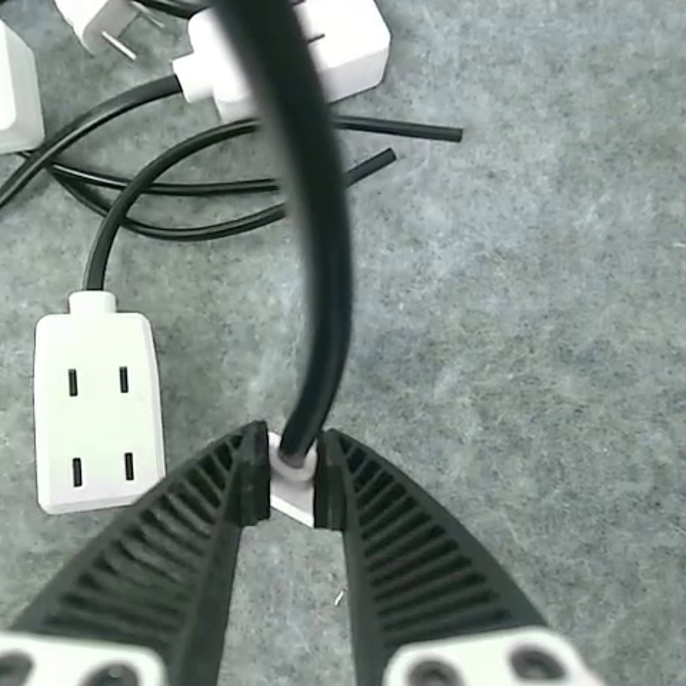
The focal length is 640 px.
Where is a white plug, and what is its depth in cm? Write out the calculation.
Position in the image: (99, 442)
Opposite edges: (90, 291), (103, 508)
Size in the image = √((103 − 90)² + (508 − 291)²) = 217 px
Real size ≈ 5.8 cm
Depth = focal length × real size / size in the image = 640 × 5.8 / 217 = 17.1 cm
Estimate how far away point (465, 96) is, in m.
0.189
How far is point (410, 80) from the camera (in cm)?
19.1
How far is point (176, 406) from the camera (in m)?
0.181
